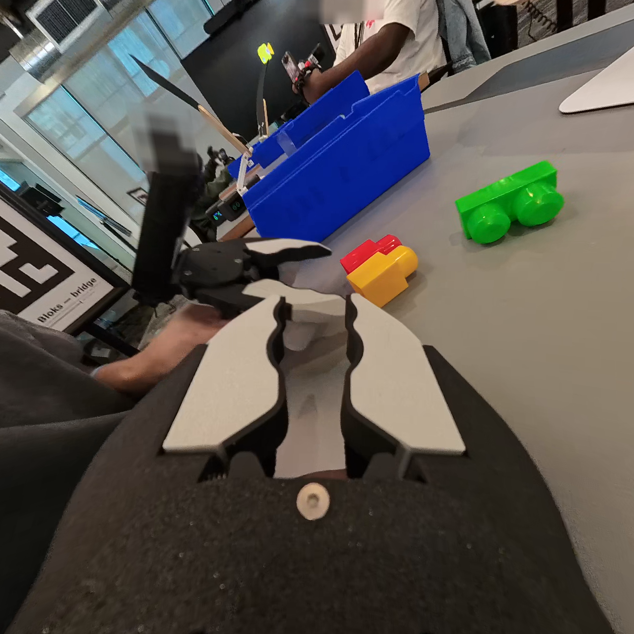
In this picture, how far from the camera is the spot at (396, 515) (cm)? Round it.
5 cm
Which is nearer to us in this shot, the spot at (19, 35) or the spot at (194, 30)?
The spot at (19, 35)
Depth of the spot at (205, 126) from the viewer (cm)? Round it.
404 cm
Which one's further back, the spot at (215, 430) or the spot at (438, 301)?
The spot at (438, 301)
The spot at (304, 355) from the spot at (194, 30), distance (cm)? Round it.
552 cm
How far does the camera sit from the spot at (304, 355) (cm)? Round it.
26 cm
